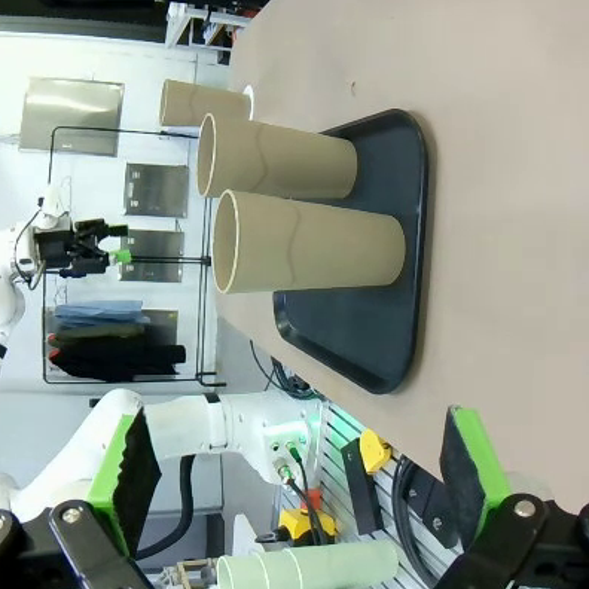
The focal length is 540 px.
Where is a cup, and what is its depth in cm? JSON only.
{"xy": [246, 155], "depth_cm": 50.4}
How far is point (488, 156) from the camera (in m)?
0.374
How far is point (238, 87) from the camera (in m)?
1.030
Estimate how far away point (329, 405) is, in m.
0.927
